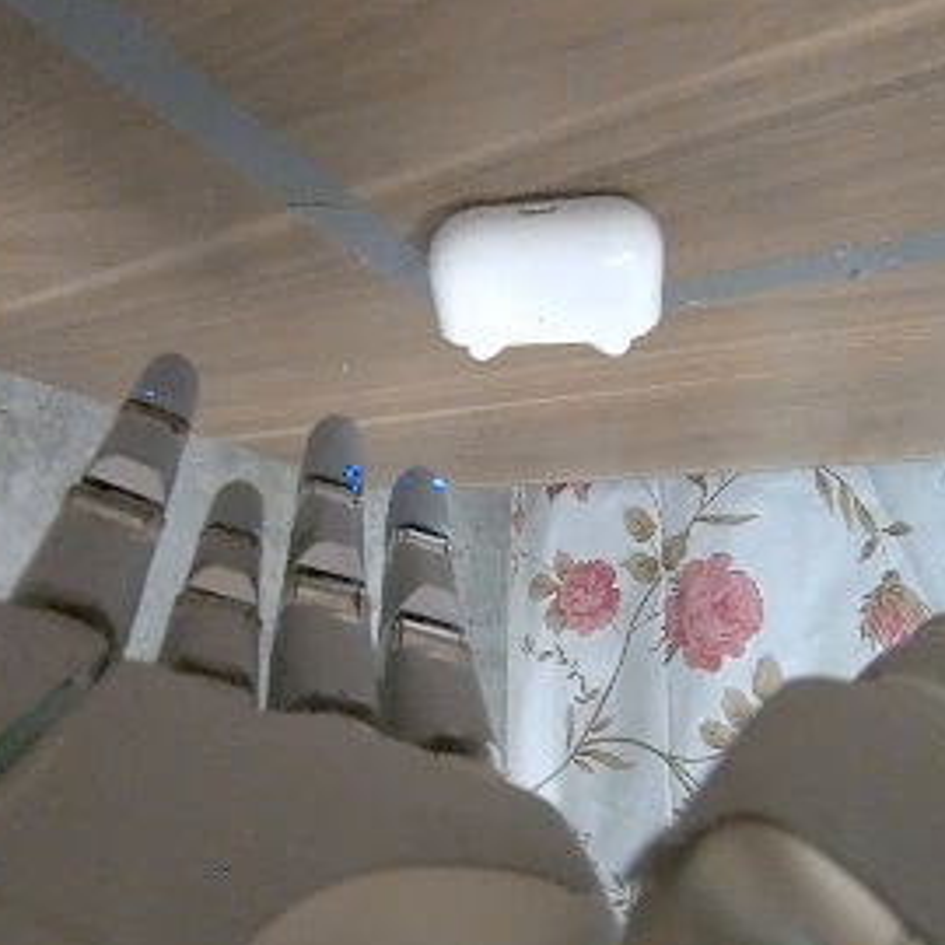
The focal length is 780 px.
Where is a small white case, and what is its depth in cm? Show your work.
Position in the image: (544, 264)
Edge pixels: (432, 280), (663, 274)
Size in pixels = √((663 − 432)² + (280 − 274)²) = 231 px
Real size ≈ 5.7 cm
Distance = focal length × real size / size in pixels = 780 × 5.7 / 231 = 19.2 cm
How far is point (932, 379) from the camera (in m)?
0.297
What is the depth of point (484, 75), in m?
0.152
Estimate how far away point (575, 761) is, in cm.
53.9
